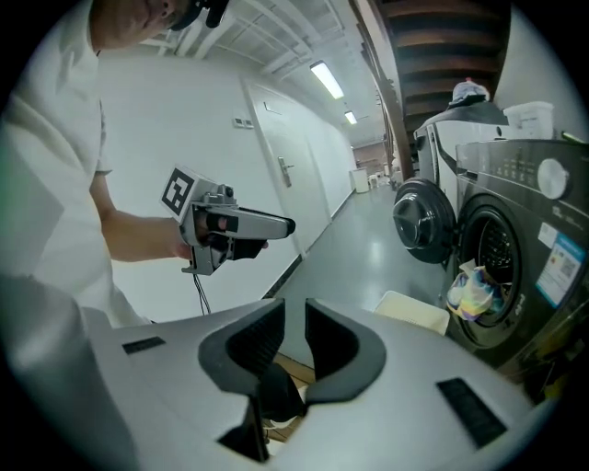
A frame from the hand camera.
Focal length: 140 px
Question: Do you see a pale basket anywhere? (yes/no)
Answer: yes

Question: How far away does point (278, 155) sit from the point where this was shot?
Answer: around 1.36m

